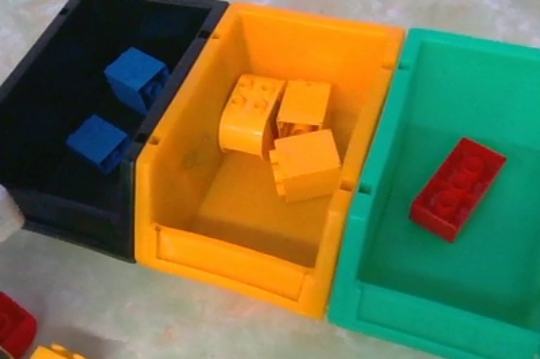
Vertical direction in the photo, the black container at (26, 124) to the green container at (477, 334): down.
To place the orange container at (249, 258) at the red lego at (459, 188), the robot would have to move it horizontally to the right in the image.
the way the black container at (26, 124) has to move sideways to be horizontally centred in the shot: right.
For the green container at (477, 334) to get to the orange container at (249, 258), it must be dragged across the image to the left.
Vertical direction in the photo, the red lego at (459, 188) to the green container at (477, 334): down.
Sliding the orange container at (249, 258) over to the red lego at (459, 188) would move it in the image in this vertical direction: up.
